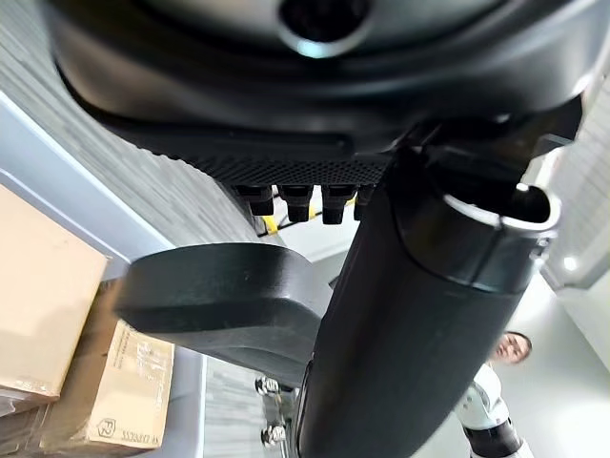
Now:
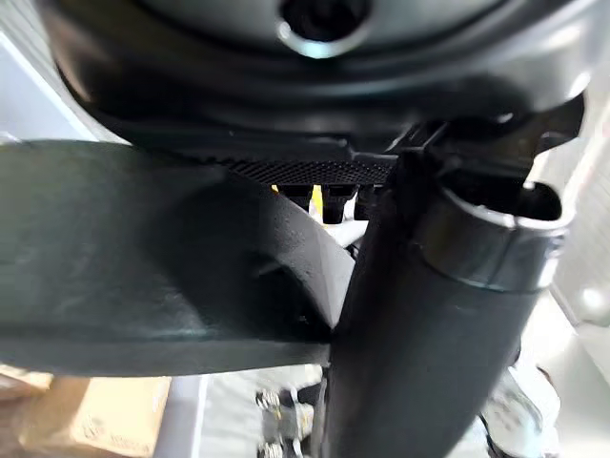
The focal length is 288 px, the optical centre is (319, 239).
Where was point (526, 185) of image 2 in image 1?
on the gripper
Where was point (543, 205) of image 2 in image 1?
on the gripper
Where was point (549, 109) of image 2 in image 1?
on the gripper
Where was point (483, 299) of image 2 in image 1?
on the gripper
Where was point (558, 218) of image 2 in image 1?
on the gripper
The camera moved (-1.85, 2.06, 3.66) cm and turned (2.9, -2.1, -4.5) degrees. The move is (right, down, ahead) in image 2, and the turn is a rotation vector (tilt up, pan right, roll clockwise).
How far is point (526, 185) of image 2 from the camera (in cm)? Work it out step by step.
Same point in image 1: it moves with the camera, so can't triangulate
Depth by eye ≈ 5.8 cm
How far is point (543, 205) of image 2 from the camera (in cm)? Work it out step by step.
Same point in image 1: it moves with the camera, so can't triangulate
Depth by eye ≈ 5.9 cm
